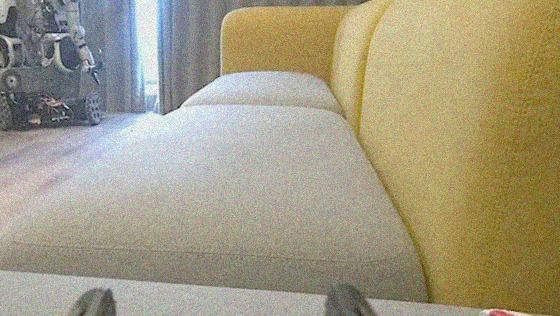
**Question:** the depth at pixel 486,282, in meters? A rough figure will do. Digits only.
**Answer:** 0.57

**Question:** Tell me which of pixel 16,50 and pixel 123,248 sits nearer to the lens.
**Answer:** pixel 123,248

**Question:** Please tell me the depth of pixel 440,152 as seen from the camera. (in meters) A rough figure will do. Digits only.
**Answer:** 0.69

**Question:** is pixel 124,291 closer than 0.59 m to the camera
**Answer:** yep

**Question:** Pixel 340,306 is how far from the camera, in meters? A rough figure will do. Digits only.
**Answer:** 0.10

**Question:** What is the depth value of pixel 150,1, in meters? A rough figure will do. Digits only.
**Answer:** 3.76

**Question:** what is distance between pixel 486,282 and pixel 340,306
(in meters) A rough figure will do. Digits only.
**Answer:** 0.53

